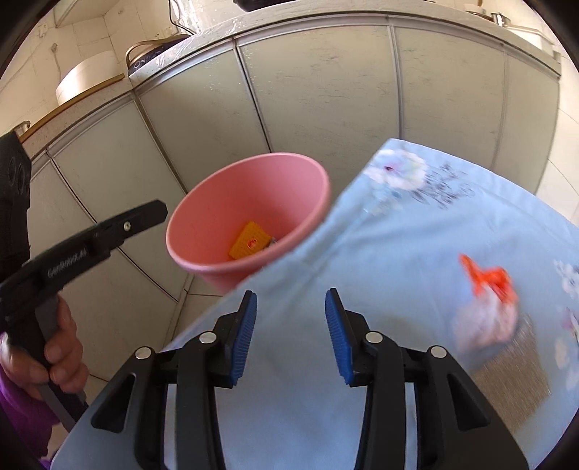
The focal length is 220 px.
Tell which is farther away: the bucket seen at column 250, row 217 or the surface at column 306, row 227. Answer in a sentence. Measured from the camera, the farther of the bucket seen at column 250, row 217 and the surface at column 306, row 227 is the bucket seen at column 250, row 217.
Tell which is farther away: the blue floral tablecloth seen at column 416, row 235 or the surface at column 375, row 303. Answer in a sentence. Measured from the camera, the farther of the blue floral tablecloth seen at column 416, row 235 and the surface at column 375, row 303 is the blue floral tablecloth seen at column 416, row 235.
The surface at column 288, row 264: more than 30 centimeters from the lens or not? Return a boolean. false
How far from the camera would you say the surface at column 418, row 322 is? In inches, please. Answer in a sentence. In this image, the depth of the surface at column 418, row 322 is roughly 5.5 inches.
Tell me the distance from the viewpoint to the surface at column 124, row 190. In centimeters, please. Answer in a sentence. Measured from the camera, the surface at column 124, row 190 is 50.9 centimeters away.
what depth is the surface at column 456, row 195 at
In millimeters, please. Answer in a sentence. The depth of the surface at column 456, row 195 is 203 millimeters.
